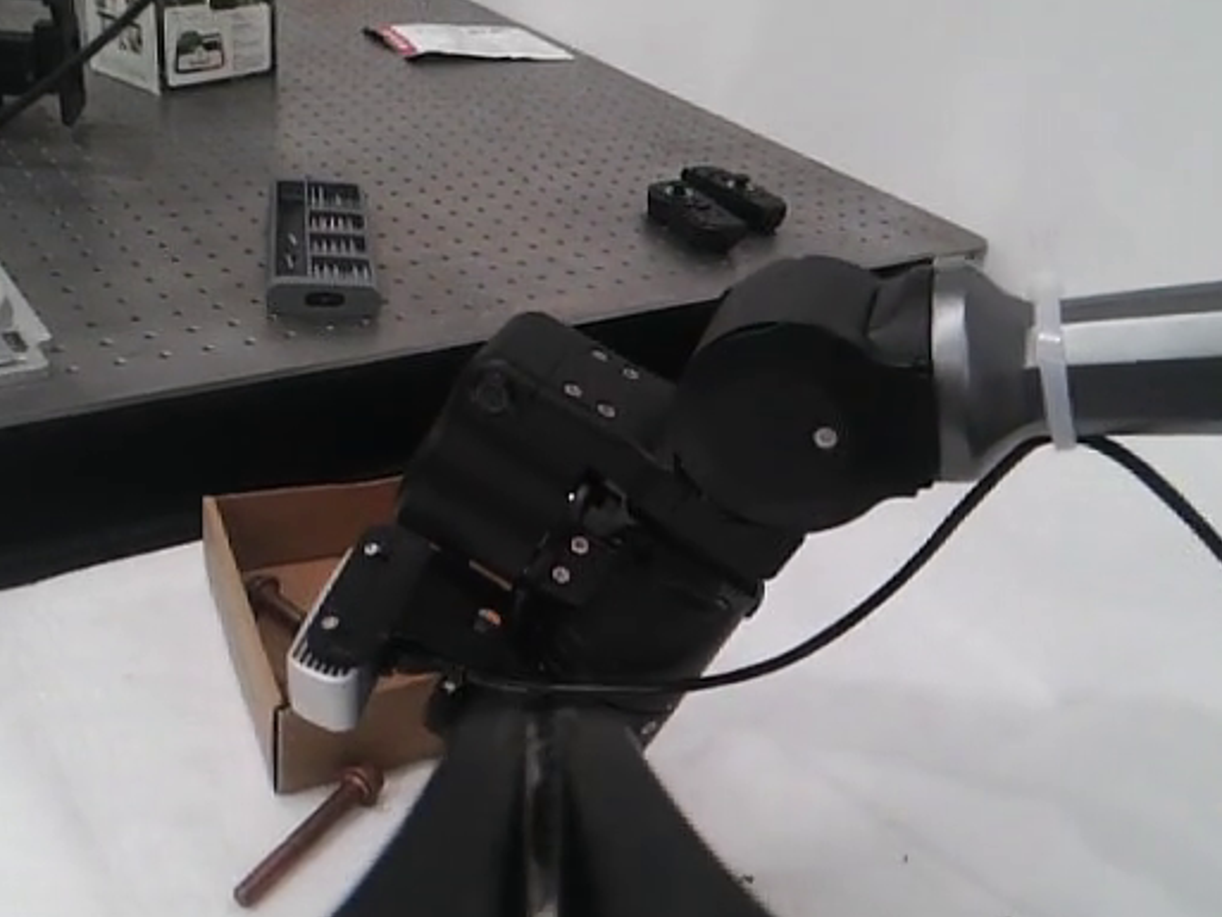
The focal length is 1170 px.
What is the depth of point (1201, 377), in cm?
28.6
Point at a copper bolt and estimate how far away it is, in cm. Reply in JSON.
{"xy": [360, 787], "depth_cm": 47.2}
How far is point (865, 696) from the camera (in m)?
0.561
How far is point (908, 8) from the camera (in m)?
0.969
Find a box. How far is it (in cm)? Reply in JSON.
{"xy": [210, 32], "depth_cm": 104.5}
